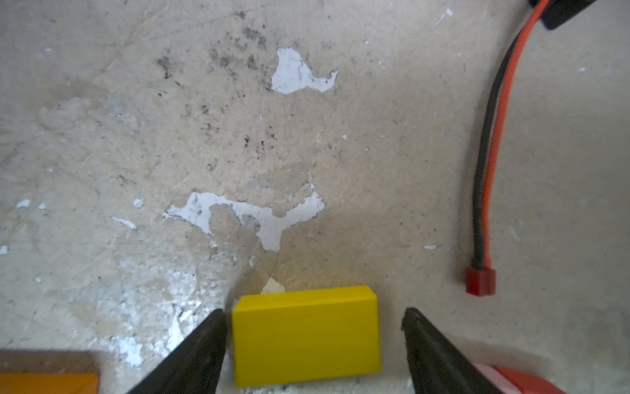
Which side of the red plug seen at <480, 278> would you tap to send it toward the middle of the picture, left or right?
right

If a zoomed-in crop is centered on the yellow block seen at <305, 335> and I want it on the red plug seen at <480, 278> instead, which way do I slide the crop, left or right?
right

